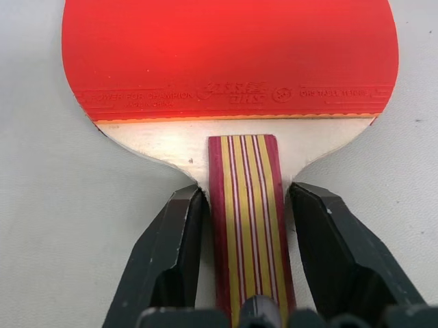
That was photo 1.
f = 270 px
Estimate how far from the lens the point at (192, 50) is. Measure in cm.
10.5 centimeters

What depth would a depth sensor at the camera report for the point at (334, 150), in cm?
10.0 centimeters

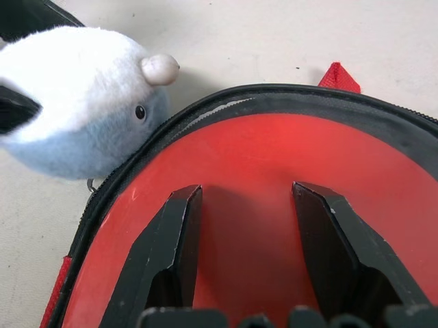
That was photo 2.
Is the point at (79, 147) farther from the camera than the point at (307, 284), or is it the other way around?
The point at (79, 147)

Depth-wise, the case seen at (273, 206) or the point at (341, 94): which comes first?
The case seen at (273, 206)

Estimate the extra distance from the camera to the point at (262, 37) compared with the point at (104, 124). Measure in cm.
7.2 centimeters

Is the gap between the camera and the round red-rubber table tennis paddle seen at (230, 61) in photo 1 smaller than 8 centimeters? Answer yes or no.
No

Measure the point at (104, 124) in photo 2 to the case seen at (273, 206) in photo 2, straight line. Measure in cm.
7.8 centimeters

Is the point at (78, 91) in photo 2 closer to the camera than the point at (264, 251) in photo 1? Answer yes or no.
No

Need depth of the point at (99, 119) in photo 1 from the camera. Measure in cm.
9.8 centimeters

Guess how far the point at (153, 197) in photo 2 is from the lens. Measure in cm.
10.9 centimeters

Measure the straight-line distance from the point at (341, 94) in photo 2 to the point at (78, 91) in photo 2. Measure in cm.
11.4 centimeters

